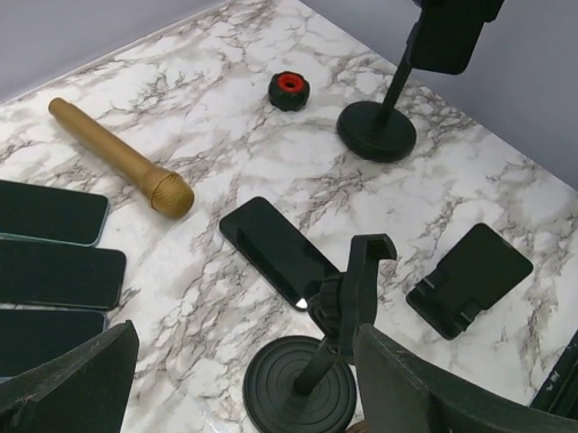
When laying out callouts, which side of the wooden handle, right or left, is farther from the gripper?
left
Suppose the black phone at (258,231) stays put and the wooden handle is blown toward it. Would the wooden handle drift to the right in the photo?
yes
